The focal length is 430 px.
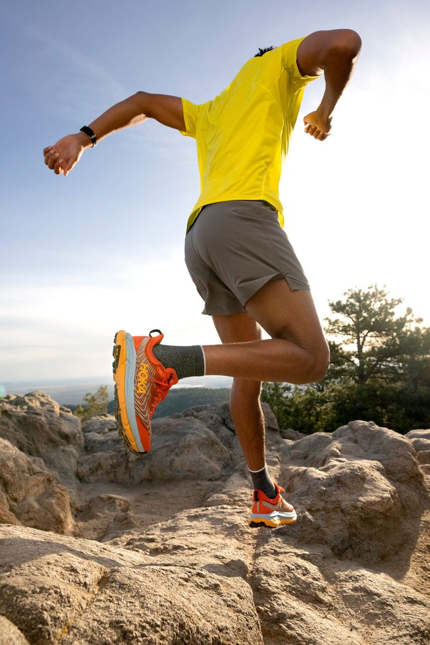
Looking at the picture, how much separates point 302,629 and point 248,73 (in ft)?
8.04

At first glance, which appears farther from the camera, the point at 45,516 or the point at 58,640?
the point at 45,516

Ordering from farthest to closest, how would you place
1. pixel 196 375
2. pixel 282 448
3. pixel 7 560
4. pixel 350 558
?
pixel 282 448
pixel 350 558
pixel 196 375
pixel 7 560

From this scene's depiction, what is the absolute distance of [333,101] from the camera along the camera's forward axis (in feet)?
6.99

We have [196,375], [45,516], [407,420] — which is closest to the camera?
[196,375]

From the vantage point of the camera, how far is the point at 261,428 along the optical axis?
244 centimetres

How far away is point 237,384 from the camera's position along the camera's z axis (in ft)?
8.07

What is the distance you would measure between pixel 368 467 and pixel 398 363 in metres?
19.1

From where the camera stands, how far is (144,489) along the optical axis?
13.8 feet

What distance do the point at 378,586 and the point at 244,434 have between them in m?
0.94

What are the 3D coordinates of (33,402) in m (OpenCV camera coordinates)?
(-2.73, 1.20, 6.49)

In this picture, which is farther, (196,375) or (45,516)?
(45,516)

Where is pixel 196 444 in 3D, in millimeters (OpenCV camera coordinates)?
(-205, 1323, 4652)

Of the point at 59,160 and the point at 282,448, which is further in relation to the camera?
the point at 282,448

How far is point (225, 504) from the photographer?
123 inches

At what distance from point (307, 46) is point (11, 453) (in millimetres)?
3100

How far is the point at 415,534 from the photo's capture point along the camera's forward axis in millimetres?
2672

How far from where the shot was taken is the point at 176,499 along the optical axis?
3764 millimetres

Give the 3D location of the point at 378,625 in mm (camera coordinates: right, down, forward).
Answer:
(666, 1235, 1755)

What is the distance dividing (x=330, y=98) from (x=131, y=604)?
2.25 m

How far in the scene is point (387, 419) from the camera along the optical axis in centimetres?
1819

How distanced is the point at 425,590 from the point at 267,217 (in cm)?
201

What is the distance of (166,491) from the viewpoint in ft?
13.3
